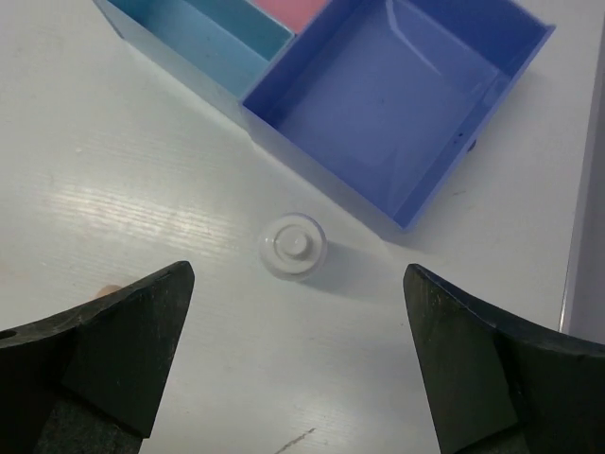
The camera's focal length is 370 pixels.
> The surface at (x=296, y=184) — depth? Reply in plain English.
The camera is separated from the surface at (x=296, y=184) by 35.8 cm.
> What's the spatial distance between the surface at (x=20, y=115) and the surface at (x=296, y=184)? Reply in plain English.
The vector from the surface at (x=20, y=115) to the surface at (x=296, y=184) has a length of 27.1 cm.
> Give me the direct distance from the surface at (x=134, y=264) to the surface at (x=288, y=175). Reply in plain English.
The surface at (x=134, y=264) and the surface at (x=288, y=175) sit about 16.5 cm from each other.
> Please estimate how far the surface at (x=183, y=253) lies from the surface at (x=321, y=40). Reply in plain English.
Going straight from the surface at (x=183, y=253) to the surface at (x=321, y=40) covers 24.0 cm.
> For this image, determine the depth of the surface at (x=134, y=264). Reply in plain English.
The camera sees the surface at (x=134, y=264) at a depth of 33.9 cm.
